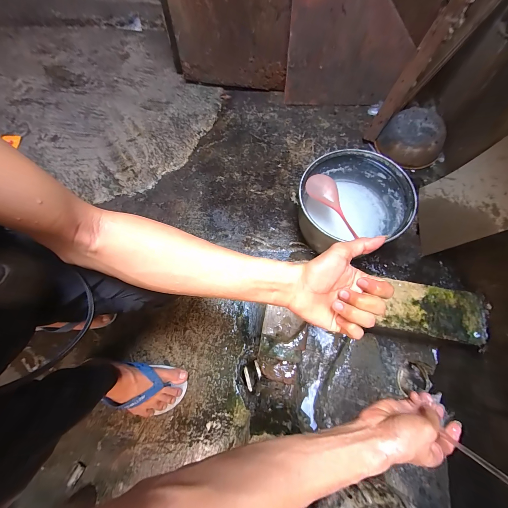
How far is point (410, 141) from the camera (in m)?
0.630
